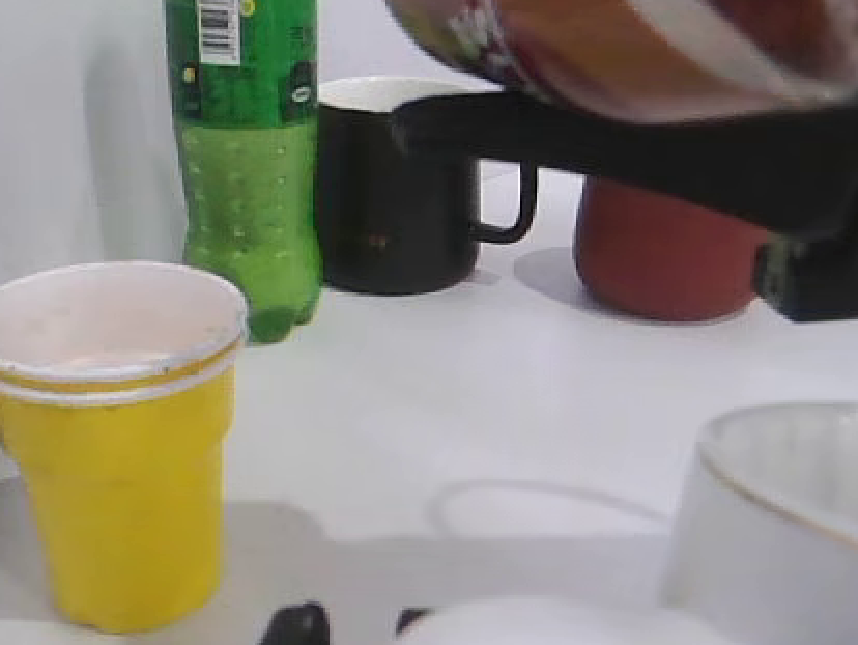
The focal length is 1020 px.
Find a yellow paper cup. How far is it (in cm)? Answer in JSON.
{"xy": [112, 444], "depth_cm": 24.1}
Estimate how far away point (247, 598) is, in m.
0.288
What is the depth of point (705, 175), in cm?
17.3
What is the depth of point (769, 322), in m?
0.455
